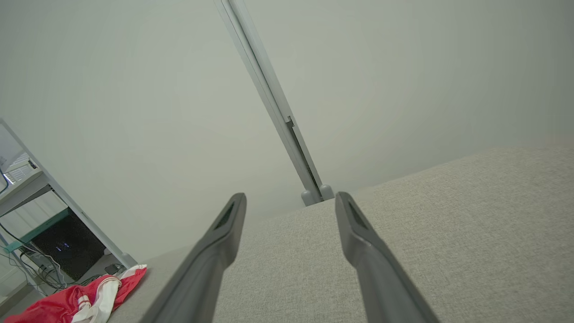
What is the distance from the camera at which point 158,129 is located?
2.462ft

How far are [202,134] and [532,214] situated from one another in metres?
0.770

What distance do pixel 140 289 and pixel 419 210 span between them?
527 mm

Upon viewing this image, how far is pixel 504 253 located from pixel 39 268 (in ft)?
8.037

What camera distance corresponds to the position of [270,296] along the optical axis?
27.2 cm

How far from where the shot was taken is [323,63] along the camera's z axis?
597 millimetres

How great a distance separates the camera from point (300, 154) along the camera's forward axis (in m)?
0.734

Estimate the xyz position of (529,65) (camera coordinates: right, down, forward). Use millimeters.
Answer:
(621, -295, 528)

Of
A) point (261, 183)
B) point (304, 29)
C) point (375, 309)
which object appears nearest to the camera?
point (375, 309)

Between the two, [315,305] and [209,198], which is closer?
[315,305]

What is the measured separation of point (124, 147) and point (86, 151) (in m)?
0.176

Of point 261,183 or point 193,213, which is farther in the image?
point 193,213

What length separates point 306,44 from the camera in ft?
1.913

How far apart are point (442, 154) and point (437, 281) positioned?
1.925ft

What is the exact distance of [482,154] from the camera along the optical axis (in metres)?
0.354

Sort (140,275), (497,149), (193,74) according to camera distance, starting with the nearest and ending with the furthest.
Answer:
1. (497,149)
2. (140,275)
3. (193,74)

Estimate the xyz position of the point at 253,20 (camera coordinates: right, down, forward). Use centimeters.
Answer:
(-9.0, -42.2, 57.5)

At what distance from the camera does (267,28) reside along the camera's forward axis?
58.0cm

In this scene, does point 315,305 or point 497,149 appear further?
point 497,149

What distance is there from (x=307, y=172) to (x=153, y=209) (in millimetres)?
658

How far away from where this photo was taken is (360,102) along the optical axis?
629 mm

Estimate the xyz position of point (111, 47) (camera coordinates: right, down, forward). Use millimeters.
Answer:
(-532, -403, 647)

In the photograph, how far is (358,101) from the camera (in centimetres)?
62.7
